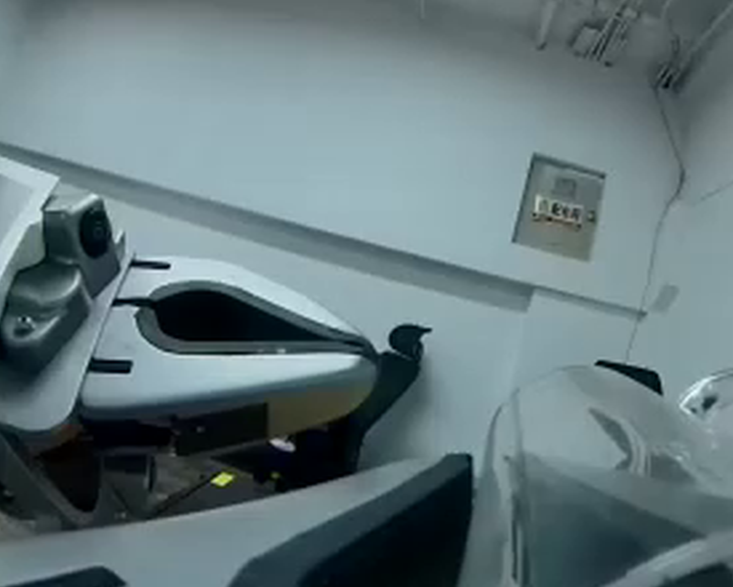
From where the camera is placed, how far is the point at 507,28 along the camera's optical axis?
80.04 inches

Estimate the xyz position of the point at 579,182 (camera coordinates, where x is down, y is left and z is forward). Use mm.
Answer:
(-601, -1125, 1904)

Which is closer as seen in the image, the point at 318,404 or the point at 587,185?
the point at 318,404

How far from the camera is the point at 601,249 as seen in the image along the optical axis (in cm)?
185.6

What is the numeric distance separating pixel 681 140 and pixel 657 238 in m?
0.65

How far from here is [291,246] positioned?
2320 mm

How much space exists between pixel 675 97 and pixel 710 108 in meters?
0.36

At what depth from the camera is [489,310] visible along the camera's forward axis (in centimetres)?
206.3

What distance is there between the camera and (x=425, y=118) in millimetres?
2109

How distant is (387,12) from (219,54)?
3.641ft

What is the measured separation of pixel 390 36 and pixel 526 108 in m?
0.94

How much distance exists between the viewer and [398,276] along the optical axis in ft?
7.15

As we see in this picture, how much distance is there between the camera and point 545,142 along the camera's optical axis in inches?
77.02

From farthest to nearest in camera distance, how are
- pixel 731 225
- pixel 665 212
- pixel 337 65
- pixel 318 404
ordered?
1. pixel 337 65
2. pixel 665 212
3. pixel 731 225
4. pixel 318 404

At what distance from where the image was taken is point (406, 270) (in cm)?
217.3

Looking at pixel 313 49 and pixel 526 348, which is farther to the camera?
pixel 313 49

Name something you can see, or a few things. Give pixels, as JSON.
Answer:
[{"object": "cup", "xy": [691, 476]}]

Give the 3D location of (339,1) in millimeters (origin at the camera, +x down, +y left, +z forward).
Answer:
(-1833, 261, 2267)
